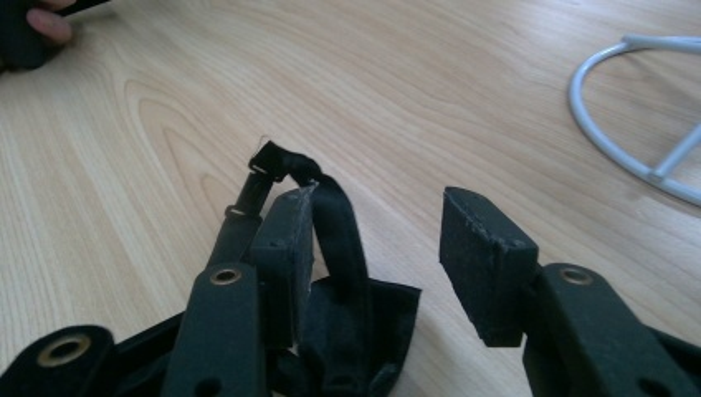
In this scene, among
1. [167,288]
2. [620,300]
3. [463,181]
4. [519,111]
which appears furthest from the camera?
[519,111]

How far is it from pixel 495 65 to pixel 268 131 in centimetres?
14.2

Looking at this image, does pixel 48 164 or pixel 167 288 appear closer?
pixel 167 288

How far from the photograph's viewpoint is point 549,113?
18.8 centimetres

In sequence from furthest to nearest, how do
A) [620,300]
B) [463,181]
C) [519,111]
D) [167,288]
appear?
[519,111] → [463,181] → [167,288] → [620,300]

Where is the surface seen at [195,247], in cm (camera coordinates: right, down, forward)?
(-6.6, 2.1, 15.4)

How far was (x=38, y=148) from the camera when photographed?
204 mm

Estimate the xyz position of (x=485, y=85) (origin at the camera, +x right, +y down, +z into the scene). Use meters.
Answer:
(0.078, -0.065, 0.207)

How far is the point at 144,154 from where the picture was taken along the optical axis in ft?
0.631

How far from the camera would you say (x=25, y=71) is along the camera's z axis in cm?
25.7

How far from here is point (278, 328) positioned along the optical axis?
0.073 metres

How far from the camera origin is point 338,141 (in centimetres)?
18.7

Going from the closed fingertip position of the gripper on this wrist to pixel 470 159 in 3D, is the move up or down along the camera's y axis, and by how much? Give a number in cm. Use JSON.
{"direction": "up", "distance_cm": 2.5}

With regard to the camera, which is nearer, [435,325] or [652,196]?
[435,325]

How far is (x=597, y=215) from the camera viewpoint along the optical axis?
0.488 feet

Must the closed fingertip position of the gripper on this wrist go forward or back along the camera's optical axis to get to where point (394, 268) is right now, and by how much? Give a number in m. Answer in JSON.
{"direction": "forward", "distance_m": 0.028}

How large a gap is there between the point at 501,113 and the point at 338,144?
8.9 cm

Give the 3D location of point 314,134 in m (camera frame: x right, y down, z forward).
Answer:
(-0.018, -0.034, 0.192)

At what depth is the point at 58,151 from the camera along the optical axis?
200 mm

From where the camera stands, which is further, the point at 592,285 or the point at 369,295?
the point at 369,295

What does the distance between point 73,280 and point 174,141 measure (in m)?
0.084

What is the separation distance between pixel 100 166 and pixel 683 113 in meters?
0.304

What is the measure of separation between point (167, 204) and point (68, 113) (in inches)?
4.60

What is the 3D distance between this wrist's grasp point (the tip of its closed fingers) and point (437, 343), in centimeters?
4.9

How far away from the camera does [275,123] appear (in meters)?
0.200

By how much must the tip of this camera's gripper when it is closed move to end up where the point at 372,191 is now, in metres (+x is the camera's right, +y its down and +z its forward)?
(0.002, -0.010, 0.053)

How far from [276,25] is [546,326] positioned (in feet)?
0.890
